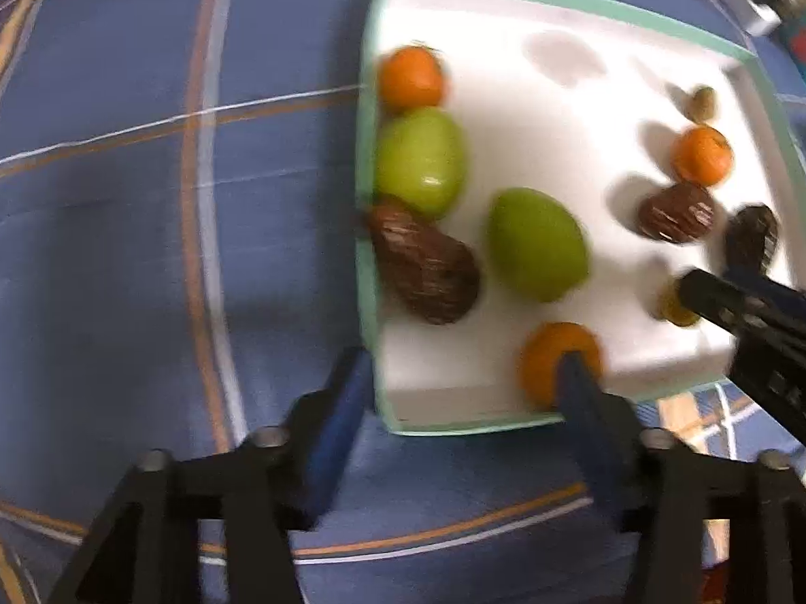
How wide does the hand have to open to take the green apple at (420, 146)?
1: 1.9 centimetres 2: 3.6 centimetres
2: 3.6 centimetres
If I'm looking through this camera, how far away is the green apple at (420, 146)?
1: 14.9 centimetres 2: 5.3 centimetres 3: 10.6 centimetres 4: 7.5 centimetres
1: 14.9 centimetres
